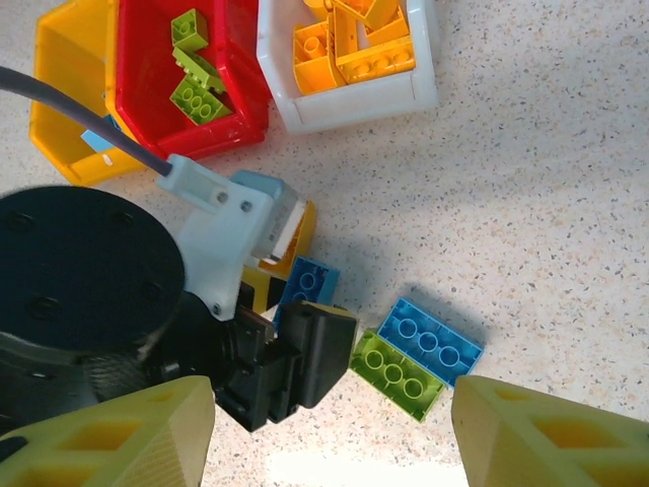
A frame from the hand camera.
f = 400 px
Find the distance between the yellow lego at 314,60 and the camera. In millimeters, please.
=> 306
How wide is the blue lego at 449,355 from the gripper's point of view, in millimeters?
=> 31
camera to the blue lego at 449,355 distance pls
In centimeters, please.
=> 25.8
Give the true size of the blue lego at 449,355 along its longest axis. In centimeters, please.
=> 6.3
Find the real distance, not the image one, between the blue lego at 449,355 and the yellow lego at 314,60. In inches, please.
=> 9.4
